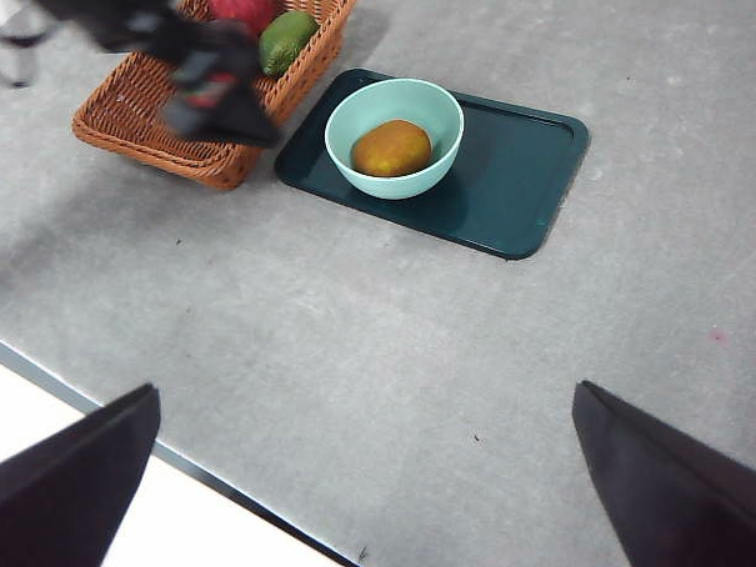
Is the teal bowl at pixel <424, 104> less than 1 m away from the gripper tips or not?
Yes.
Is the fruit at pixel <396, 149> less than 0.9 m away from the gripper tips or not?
Yes.
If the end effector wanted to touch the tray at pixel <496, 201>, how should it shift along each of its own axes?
Right: 0.114 m / down: 0.054 m / forward: 0.377 m.
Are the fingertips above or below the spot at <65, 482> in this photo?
Above.
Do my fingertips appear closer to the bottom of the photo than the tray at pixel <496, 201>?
Yes.
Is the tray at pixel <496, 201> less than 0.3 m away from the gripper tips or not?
No.
